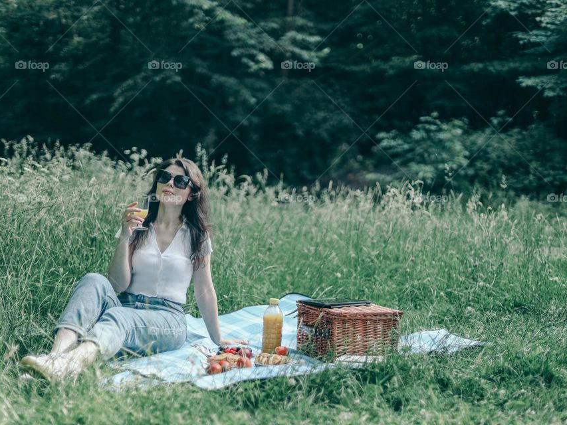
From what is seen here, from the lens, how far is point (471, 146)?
1069 centimetres

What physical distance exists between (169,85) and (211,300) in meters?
9.37

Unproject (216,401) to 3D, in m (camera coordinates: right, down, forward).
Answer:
(-0.29, 0.81, 2.73)

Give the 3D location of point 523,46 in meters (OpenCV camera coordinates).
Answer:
(4.25, -2.93, 11.33)

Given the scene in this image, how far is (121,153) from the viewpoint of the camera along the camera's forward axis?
12.4 metres

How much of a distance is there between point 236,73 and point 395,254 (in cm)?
790

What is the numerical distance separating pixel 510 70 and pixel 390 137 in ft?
7.60

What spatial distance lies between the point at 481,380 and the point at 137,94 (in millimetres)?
10148

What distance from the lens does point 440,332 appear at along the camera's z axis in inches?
153

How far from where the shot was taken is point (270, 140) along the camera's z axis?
43.1 feet

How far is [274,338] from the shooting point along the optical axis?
357 cm

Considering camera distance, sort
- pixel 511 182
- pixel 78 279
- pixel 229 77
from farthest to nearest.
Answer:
pixel 229 77 > pixel 511 182 > pixel 78 279

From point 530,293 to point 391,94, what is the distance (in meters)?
8.60

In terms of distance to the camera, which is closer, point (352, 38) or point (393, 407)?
point (393, 407)

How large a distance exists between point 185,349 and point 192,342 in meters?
0.21

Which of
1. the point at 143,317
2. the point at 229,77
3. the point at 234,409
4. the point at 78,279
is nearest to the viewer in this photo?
the point at 234,409

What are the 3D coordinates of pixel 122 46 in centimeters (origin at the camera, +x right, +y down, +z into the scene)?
(-299, -308, 1191)

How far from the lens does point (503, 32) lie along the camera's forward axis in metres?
11.4

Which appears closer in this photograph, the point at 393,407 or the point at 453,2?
the point at 393,407

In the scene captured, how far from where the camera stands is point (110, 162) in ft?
22.1

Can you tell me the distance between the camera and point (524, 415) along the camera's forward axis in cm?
277

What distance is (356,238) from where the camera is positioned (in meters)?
5.57
